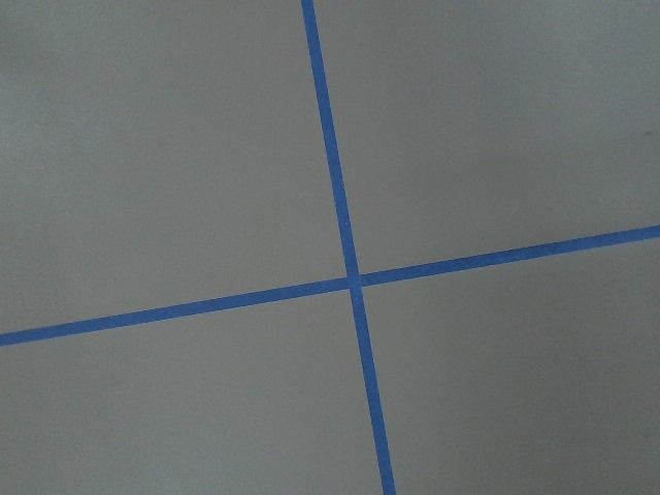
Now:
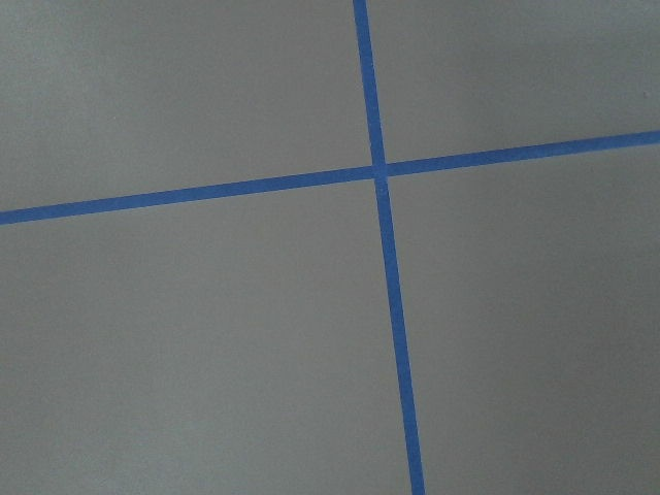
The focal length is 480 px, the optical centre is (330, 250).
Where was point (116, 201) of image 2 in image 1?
[111, 319]
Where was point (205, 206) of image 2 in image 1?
[194, 321]
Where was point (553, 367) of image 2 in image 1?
[526, 460]
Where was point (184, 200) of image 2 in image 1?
[174, 316]
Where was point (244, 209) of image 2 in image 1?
[230, 322]
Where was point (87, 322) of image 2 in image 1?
[87, 433]
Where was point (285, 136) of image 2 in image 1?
[265, 253]
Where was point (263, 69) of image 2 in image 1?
[243, 192]
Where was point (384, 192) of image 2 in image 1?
[359, 301]
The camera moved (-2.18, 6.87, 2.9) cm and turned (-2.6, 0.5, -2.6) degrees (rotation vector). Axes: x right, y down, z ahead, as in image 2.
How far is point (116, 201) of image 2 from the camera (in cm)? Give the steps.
Match in image 1: (111, 319)
Lens distortion: small
With the camera's turn undone = (111, 319) rotated by (2.6, -0.5, 2.6) degrees = (105, 287)
Parallax in y = 287 - 201 = 86 px
Pixels from centre = 287 - 250 = 37 px
Depth = (focal length · move down - pixels from centre · move ahead) / parallax = (480 · 6.87 - 37 · 2.9) / 86 = (3297.6 - 107.3) / 86 = 3190.3 / 86 = 37.1 cm
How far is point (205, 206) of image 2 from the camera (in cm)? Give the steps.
Match in image 1: (194, 321)
Lens distortion: small
With the camera's turn undone = (194, 321) rotated by (2.6, -0.5, 2.6) degrees = (188, 293)
Parallax in y = 293 - 206 = 87 px
Pixels from centre = 293 - 250 = 43 px
Depth = (focal length · move down - pixels from centre · move ahead) / parallax = (480 · 6.87 - 43 · 2.9) / 87 = (3297.6 - 124.7) / 87 = 3172.9 / 87 = 36.5 cm
